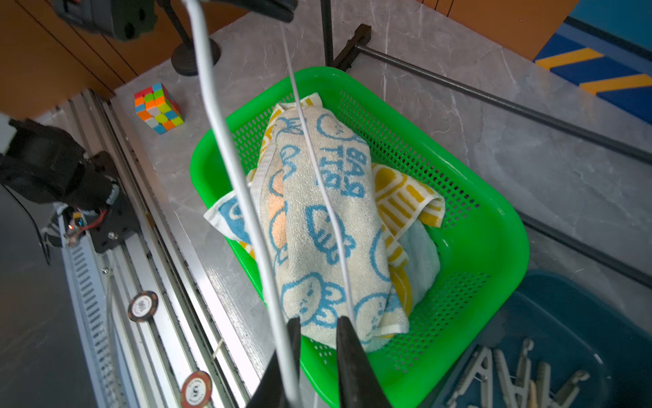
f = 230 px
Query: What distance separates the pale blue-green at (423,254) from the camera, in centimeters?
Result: Maybe 30.8 cm.
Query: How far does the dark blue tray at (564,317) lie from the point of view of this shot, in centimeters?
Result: Roughly 27.2 cm.
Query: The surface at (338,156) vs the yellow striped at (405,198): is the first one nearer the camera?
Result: yes
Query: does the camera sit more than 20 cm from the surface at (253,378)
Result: yes
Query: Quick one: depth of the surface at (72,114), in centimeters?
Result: Maybe 51.2 cm.
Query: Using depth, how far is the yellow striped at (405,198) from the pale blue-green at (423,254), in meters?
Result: Roughly 0.075 m in a straight line.
